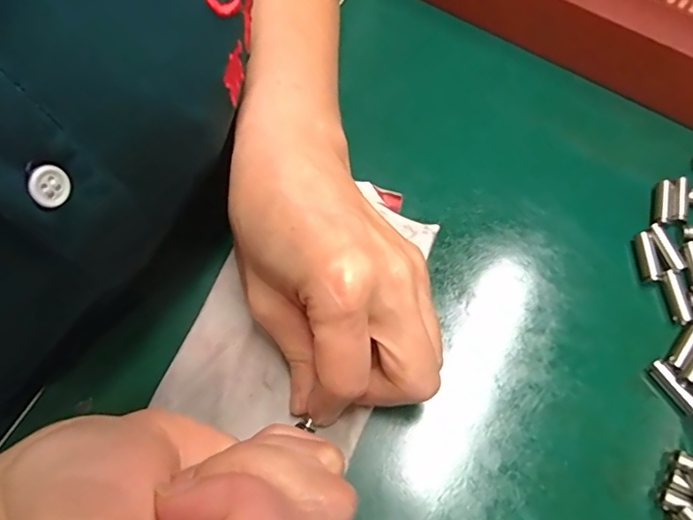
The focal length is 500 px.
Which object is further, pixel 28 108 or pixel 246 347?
pixel 246 347

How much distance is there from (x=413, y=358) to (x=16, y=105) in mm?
129

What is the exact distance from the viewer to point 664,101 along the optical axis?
0.260 meters

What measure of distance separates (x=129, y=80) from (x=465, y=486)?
0.180 meters

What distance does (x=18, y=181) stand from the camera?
0.424 ft

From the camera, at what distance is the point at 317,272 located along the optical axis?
0.526ft

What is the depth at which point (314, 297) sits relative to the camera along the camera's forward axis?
0.161m

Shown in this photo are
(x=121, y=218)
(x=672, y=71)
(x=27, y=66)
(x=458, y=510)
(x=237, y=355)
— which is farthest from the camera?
(x=672, y=71)

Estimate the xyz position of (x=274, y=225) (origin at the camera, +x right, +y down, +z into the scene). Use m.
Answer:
(-0.024, -0.011, 0.176)

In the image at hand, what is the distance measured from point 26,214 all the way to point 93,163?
0.022 metres

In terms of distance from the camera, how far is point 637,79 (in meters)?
0.259

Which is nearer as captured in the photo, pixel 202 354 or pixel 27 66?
pixel 27 66

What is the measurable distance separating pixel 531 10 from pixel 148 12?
0.209 m

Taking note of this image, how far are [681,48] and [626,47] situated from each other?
0.99 inches

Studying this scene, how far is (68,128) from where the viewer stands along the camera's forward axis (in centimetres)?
13.5

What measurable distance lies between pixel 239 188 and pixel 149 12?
0.064 meters

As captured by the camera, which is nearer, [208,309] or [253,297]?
[253,297]

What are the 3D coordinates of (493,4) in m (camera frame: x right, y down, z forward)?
(0.083, -0.142, 0.282)

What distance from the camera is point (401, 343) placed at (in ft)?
0.556

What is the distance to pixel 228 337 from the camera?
0.717ft

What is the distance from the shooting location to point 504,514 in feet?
0.611

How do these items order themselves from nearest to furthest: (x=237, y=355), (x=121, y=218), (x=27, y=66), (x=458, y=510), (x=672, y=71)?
(x=27, y=66)
(x=121, y=218)
(x=458, y=510)
(x=237, y=355)
(x=672, y=71)

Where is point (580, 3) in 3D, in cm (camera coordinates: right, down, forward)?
(11.9, -12.9, 25.1)
